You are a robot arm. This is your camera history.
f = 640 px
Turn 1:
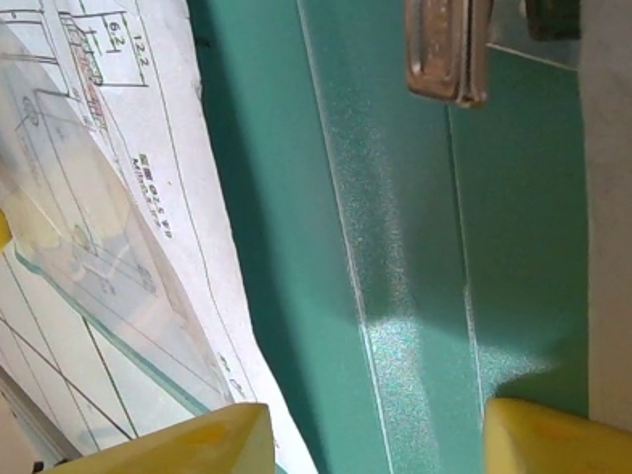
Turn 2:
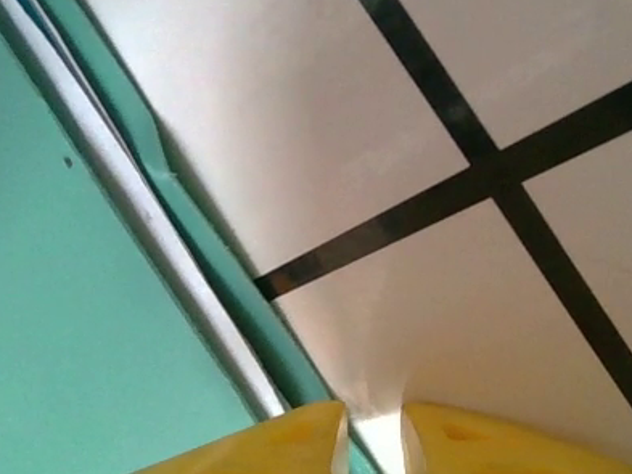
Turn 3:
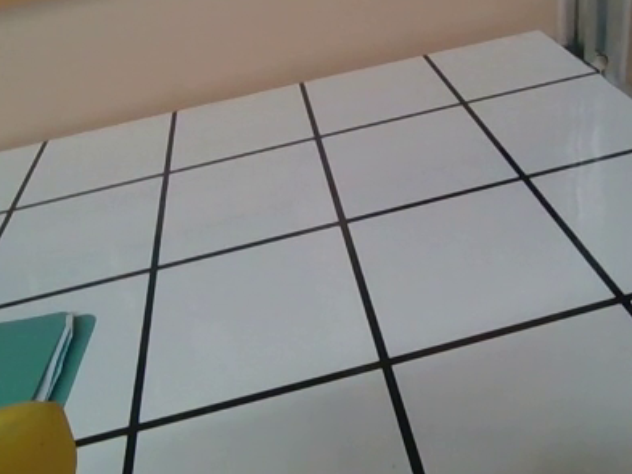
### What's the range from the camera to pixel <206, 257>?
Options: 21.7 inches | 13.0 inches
13.0 inches

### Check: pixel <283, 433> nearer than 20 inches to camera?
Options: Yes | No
Yes

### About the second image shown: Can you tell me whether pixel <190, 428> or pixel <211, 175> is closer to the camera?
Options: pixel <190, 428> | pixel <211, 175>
pixel <211, 175>

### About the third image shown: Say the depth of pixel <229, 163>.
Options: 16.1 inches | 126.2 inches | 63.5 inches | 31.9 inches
16.1 inches

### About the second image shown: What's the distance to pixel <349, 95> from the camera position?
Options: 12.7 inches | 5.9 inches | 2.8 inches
2.8 inches

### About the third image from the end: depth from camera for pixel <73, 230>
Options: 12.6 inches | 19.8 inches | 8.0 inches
8.0 inches

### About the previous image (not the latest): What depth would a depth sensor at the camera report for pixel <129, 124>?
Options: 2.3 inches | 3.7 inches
3.7 inches

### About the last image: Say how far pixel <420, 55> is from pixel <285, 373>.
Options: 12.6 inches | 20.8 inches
12.6 inches

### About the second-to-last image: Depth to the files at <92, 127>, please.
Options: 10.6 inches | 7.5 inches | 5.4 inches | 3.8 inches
3.8 inches

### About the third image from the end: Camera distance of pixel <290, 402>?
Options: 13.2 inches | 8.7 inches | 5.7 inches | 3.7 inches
5.7 inches

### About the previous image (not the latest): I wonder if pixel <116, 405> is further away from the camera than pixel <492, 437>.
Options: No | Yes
Yes

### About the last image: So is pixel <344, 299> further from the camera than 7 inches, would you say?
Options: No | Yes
Yes

